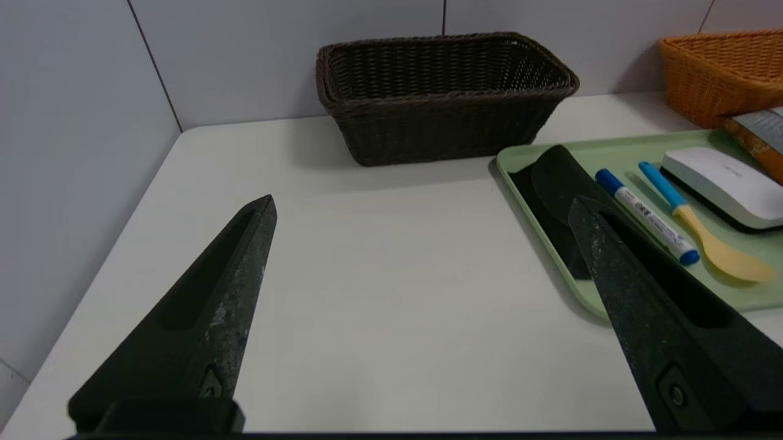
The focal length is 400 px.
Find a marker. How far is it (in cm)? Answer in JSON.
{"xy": [681, 248], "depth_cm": 35.3}
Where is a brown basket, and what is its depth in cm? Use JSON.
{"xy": [436, 98], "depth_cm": 41.3}
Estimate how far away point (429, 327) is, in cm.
32.0
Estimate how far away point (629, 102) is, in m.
0.623
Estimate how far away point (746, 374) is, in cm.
6.4
